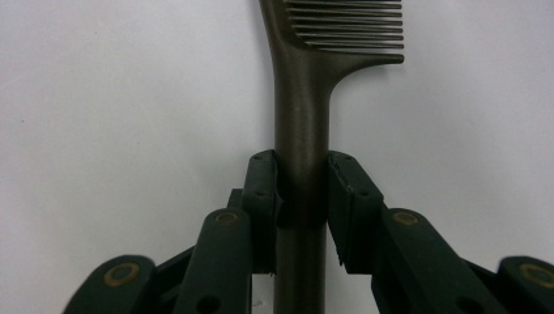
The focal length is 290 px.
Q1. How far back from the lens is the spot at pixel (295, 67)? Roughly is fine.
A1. 79 millimeters.

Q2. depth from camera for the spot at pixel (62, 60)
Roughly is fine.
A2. 101 millimeters.

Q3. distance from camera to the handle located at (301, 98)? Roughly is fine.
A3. 80 millimeters.

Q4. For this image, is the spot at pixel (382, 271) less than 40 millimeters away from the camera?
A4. No.

